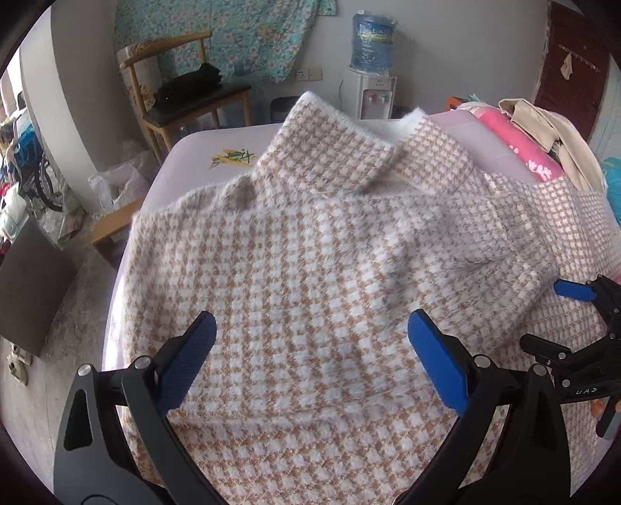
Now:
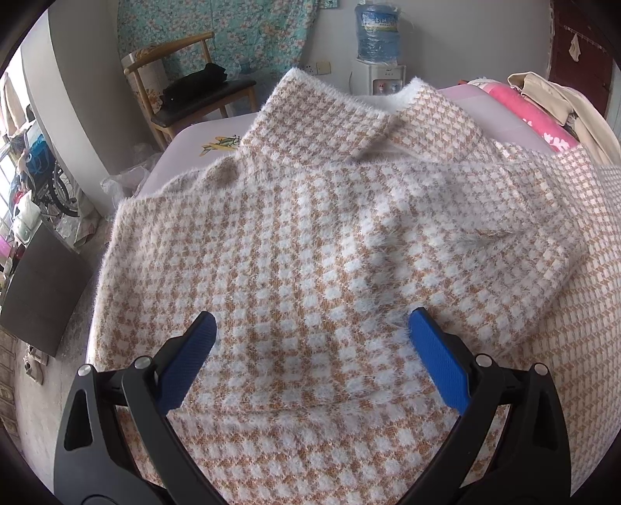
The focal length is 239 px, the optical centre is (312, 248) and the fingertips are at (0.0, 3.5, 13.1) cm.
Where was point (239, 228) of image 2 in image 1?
[266, 251]
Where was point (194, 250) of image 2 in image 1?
[224, 269]
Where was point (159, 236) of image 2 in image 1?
[185, 254]
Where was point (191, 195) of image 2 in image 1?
[215, 215]
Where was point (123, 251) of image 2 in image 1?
[144, 266]
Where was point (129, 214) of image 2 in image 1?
[148, 229]
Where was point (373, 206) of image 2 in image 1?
[384, 235]
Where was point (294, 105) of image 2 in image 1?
[310, 130]
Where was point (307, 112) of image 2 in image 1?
[321, 139]
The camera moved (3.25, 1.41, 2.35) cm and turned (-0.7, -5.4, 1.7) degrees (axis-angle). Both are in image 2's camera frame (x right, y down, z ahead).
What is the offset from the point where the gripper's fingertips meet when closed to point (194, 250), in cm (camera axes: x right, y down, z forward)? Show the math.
Same point in image 1: (224, 269)
Lens distortion: too large to triangulate
Depth ≈ 14.9 cm
Right of the camera ≈ -8.0 cm
Down from the camera ≈ 0.2 cm
From the fingertips = (right, down, depth) - fingertips = (-8.0, 0.2, 14.9) - (0.0, 3.5, 13.1) = (-8.0, -3.3, 1.8) cm
If I closed now, would that point be between the fingertips? no
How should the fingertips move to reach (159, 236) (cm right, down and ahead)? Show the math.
Same point in image 1: (185, 254)
Lens distortion: too large to triangulate
Depth ≈ 15.5 cm
Right of the camera ≈ -11.6 cm
Down from the camera ≈ -0.9 cm
From the fingertips = (right, down, depth) - fingertips = (-11.6, -0.9, 15.5) - (0.0, 3.5, 13.1) = (-11.6, -4.4, 2.4) cm
If I closed now, would that point be between the fingertips? no
